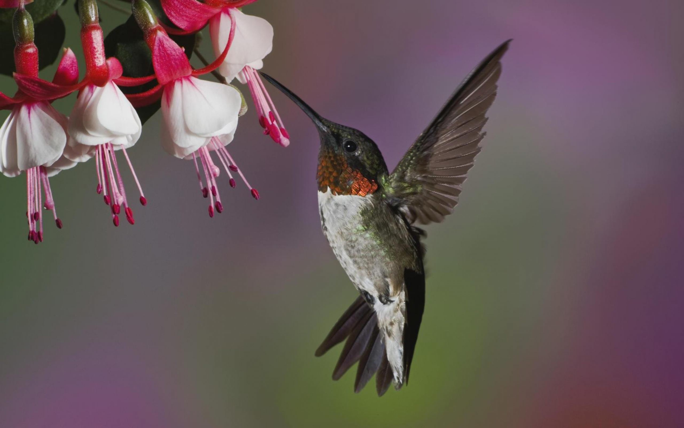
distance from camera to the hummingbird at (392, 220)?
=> Roughly 23.1 centimeters.
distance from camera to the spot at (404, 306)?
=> Roughly 23.3 centimeters.
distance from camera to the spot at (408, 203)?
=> Roughly 23.8 centimeters.
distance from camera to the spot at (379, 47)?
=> Roughly 33.8 centimeters.
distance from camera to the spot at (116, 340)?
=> Roughly 33.8 centimeters.
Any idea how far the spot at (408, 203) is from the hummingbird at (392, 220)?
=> Roughly 0.9 centimeters.
